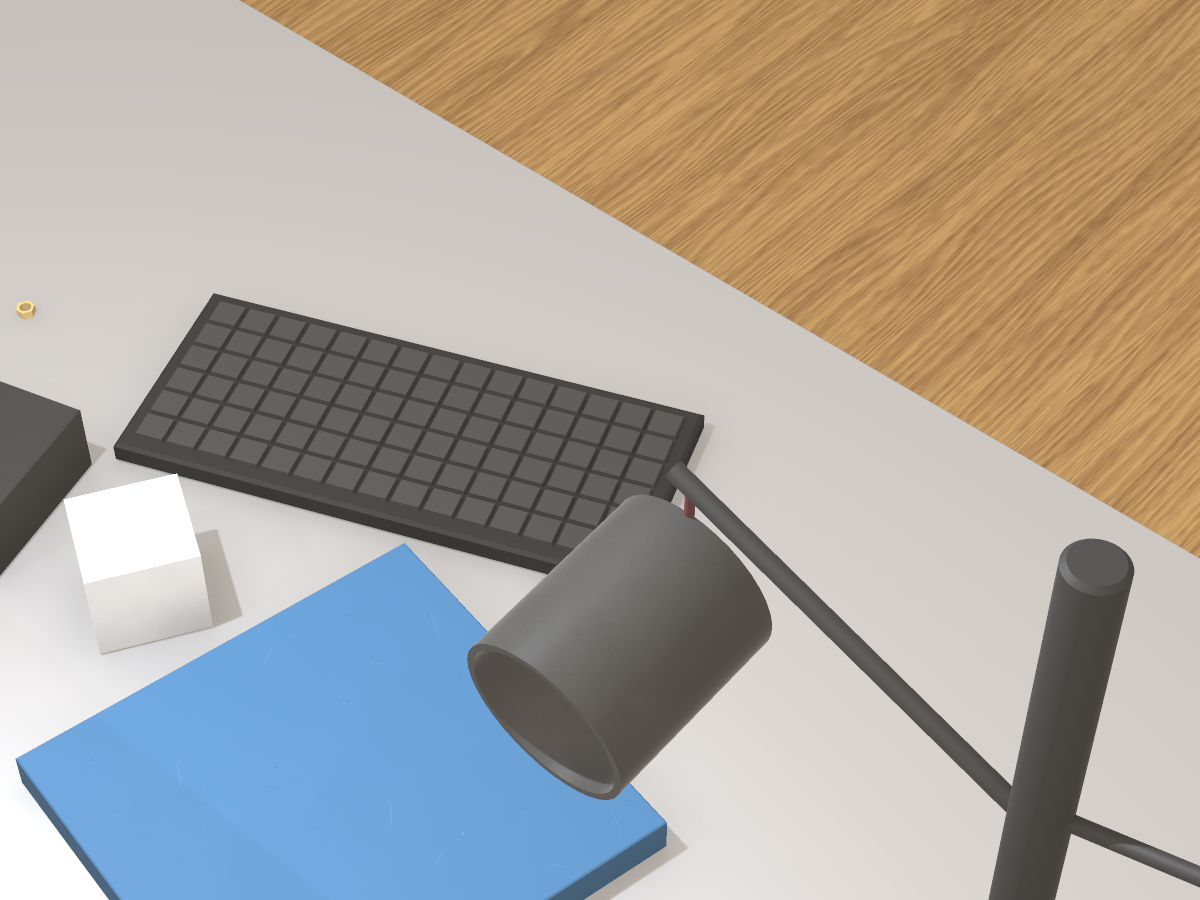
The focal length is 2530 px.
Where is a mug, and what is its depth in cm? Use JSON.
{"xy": [621, 645], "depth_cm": 86.1}
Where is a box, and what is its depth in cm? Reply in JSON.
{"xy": [330, 768], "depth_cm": 123.5}
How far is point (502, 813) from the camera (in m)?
1.217
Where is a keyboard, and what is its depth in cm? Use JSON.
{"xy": [402, 434], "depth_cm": 139.4}
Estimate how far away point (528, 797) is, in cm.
122.3
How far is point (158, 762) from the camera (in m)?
1.237
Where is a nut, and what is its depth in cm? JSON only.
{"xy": [24, 307], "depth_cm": 148.4}
